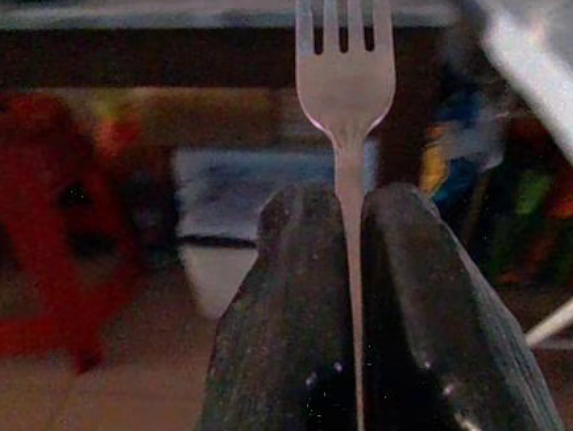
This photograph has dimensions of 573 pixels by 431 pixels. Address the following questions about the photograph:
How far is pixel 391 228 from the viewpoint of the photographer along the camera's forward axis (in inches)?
3.07

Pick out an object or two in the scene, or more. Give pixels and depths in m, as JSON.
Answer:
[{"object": "metal fork", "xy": [343, 79], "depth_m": 0.121}]

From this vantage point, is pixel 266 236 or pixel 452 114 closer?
pixel 266 236

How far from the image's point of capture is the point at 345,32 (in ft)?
0.42

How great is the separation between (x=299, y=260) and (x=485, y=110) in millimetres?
953

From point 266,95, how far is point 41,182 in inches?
19.03

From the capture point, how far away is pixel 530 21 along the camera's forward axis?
1.596ft

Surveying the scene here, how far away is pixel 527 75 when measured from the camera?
45.6 cm

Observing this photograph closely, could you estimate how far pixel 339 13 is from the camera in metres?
0.13

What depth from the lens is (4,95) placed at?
40.52 inches

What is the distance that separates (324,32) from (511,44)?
1.442ft

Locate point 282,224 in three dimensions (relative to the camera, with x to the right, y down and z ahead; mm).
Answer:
(-1, 1, 83)

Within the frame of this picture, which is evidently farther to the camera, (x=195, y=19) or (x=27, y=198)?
(x=27, y=198)

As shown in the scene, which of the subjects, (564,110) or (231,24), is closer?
(564,110)

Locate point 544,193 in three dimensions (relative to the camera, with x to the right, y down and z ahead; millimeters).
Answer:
(515, -45, 1046)

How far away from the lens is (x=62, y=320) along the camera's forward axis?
3.352 ft

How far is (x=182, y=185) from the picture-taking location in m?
1.25

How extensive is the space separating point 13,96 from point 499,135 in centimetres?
91.7
